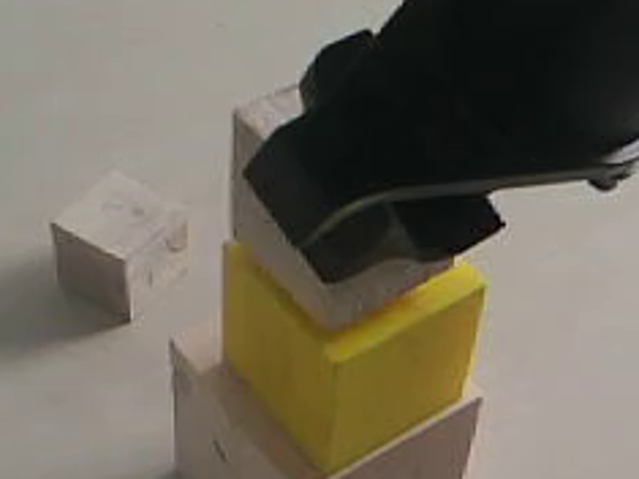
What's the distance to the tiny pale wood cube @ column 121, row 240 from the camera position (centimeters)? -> 54.9cm.
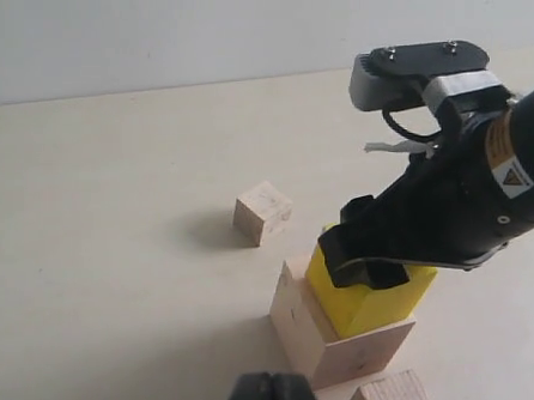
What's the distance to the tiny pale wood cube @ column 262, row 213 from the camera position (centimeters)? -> 54.7cm.
